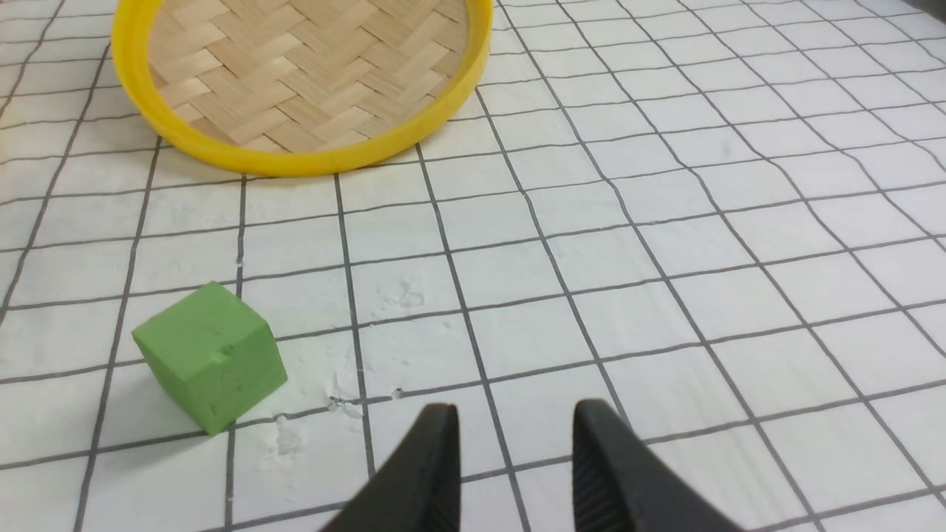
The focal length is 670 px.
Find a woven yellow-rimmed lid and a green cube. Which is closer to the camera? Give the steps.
Woven yellow-rimmed lid: pixel (295, 74), depth ≈ 40.8 cm
Green cube: pixel (211, 354), depth ≈ 22.8 cm
Comparison: 22.8 < 40.8
Closer to the camera: green cube
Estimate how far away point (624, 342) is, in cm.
28.2
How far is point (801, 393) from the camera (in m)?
0.265
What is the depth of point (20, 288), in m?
0.299
